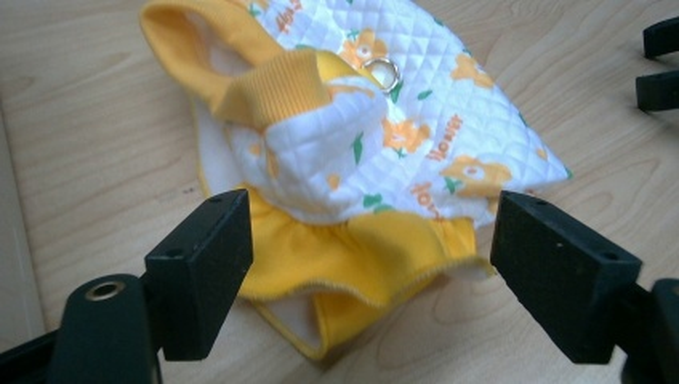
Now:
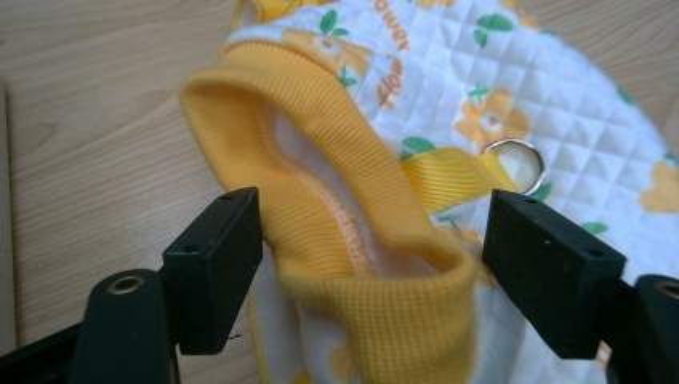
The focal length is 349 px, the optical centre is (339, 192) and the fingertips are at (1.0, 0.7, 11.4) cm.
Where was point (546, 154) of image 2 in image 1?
[399, 64]
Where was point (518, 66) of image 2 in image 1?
[373, 12]
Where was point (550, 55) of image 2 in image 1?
[391, 2]
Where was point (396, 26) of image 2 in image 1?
out of view
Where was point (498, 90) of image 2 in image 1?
[365, 30]
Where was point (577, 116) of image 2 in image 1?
[413, 36]
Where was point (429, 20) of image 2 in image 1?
out of view
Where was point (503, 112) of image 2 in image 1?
[370, 43]
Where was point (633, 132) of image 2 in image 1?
[444, 40]
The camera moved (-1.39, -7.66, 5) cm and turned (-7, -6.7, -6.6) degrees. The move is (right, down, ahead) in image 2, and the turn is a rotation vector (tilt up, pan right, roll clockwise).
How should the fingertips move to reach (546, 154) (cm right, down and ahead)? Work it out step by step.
Match in image 1: (399, 64)
Lens distortion: small
Corrected for the turn = (399, 64) rotated by (7, 6.7, 6.6) degrees = (465, 19)
Shift in y = 19 - 154 = -135 px
Pixels from centre = 19 - 192 = -173 px
Depth = (focal length * move down - pixels from centre * move ahead) / shift = (349 * (-7.66) - (-173) * 5) / (-135) = (-2673.34 - (-865)) / (-135) = -1808.34 / (-135) = 13.4 cm
Right of the camera = (x - centre x) * depth / focal length = (546 - 339) * 13.4 / 349 = 7.9 cm
Down from the camera = (y - centre y) * depth / focal length = (154 - 192) * 13.4 / 349 = -1.5 cm
Offset = (right, down, depth) - fingertips = (7.9, -1.5, 13.4) - (1.0, 0.7, 11.4) = (6.9, -2.2, 2.0) cm
Between the fingers? no
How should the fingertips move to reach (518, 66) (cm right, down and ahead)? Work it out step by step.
Match in image 1: (373, 12)
Lens distortion: small
Corrected for the turn = (373, 12) rotated by (7, 6.7, 6.6) degrees = (444, -43)
Shift in y = -43 - 66 = -109 px
Pixels from centre = -43 - 192 = -235 px
Depth = (focal length * move down - pixels from centre * move ahead) / shift = (349 * (-7.66) - (-235) * 5) / (-109) = (-2673.34 - (-1175)) / (-109) = -1498.34 / (-109) = 13.7 cm
Right of the camera = (x - centre x) * depth / focal length = (518 - 339) * 13.7 / 349 = 7.0 cm
Down from the camera = (y - centre y) * depth / focal length = (66 - 192) * 13.7 / 349 = -4.9 cm
Offset = (right, down, depth) - fingertips = (7.0, -4.9, 13.7) - (1.0, 0.7, 11.4) = (6.0, -5.6, 2.3) cm
Between the fingers? no
